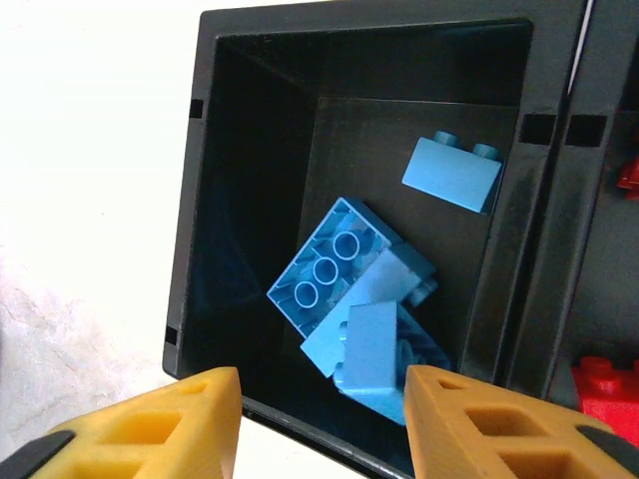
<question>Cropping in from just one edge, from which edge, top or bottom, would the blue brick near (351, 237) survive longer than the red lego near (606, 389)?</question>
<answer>bottom</answer>
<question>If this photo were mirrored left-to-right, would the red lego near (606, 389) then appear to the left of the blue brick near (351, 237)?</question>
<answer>yes</answer>
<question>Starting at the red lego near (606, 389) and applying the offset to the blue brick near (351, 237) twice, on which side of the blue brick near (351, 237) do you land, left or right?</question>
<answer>left</answer>
